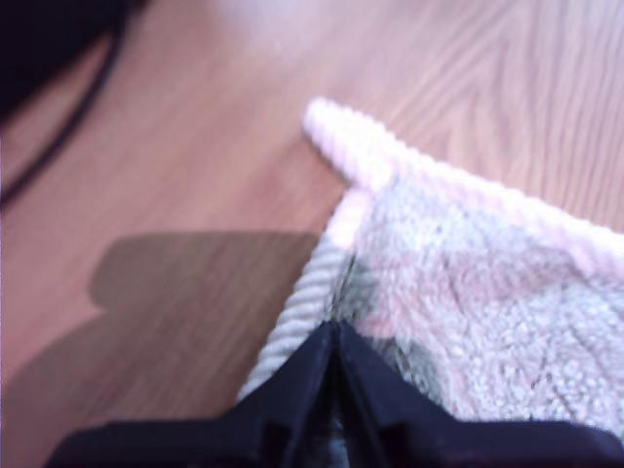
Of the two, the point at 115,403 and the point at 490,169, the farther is the point at 490,169.
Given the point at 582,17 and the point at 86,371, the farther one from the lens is the point at 582,17.
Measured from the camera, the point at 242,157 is 6.8 inches away.
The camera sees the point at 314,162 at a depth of 6.7 inches.
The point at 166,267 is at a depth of 6.1 inches.
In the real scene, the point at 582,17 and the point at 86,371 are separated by 9.5 inches, point to point.
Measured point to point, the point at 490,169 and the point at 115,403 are 5.9 inches apart.
